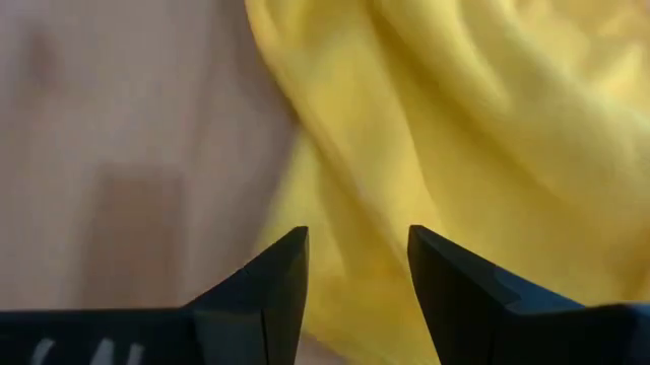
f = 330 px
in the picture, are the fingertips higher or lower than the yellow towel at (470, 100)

In the picture, the fingertips appear lower than the yellow towel at (470, 100).

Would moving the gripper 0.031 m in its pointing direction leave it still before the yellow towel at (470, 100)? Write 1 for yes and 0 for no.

1

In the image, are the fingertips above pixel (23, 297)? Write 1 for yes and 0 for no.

1.

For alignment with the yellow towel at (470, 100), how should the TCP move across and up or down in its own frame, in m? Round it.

It's 0.06 m to the right and 0.04 m up in the gripper's frame.

